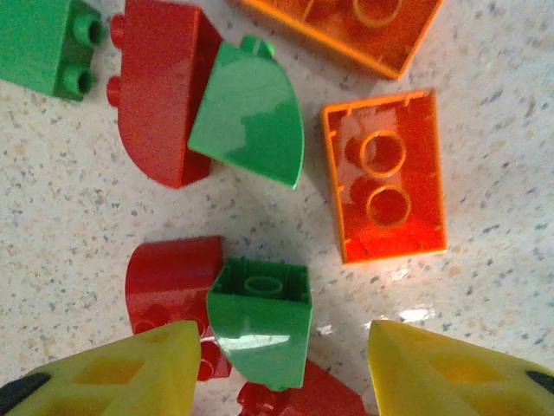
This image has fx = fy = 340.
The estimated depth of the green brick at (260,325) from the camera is 101 millimetres.
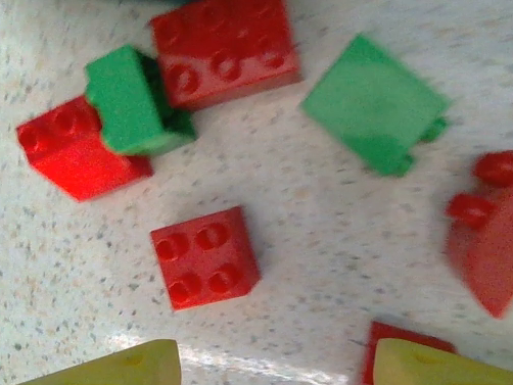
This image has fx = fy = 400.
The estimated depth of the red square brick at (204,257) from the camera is 145 millimetres.
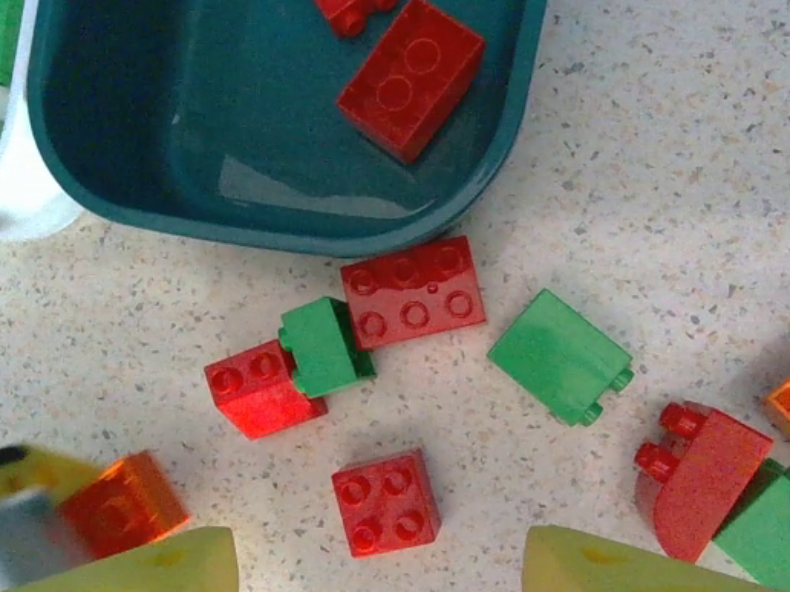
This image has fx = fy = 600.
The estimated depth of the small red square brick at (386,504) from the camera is 215 millimetres.
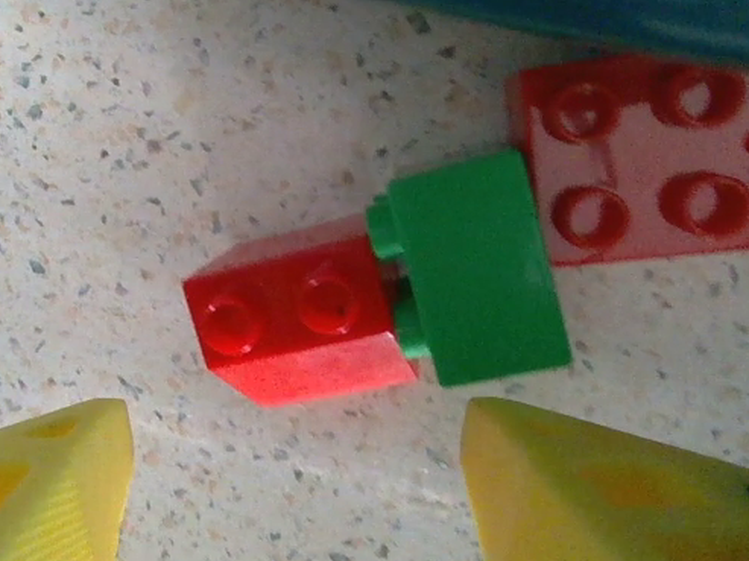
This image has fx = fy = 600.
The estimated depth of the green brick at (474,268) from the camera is 84 millimetres.
